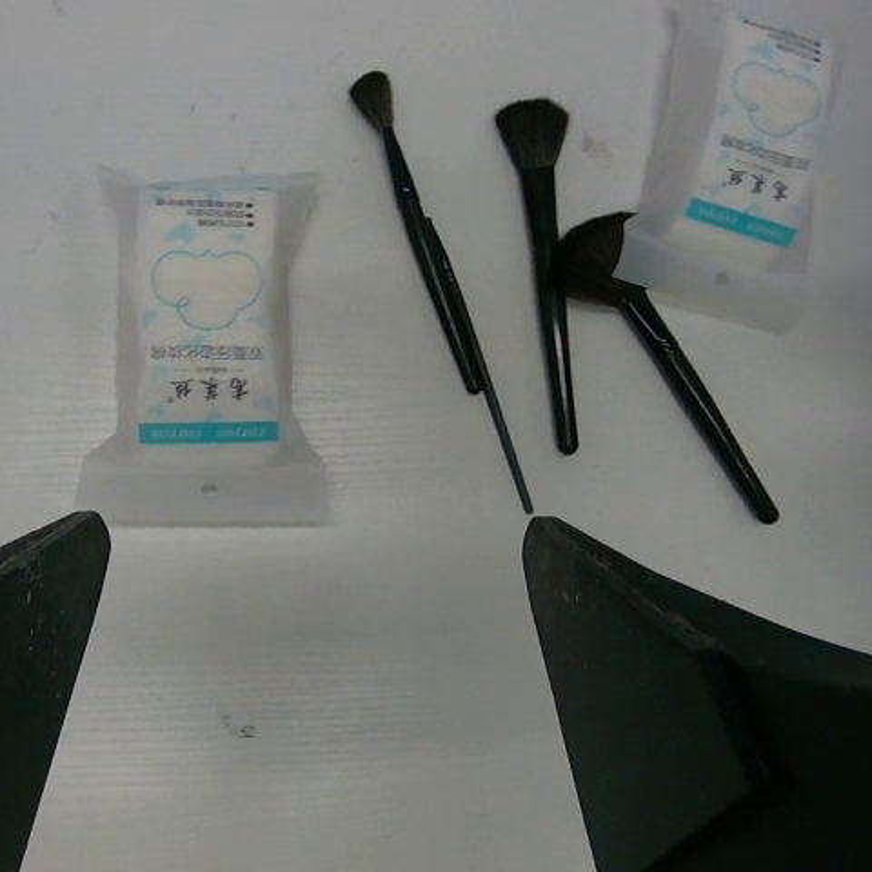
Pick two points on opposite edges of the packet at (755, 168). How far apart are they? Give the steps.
Actual span ~ 7.9 cm
Endpoints: (656, 145), (813, 183)
Span in pixels = sqrt((813 - 656)**2 + (183 - 145)**2) = 162 px
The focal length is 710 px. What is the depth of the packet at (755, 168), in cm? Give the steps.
Distance = focal length * actual span / span in pixels = 710 * 7.9 / 162 = 34.6 cm
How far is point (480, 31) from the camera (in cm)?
38.4
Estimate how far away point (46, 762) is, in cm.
12.1
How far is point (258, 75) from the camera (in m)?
0.367
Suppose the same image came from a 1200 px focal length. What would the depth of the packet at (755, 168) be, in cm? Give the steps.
Distance = focal length * actual span / span in pixels = 1200 * 7.9 / 162 = 58.5 cm
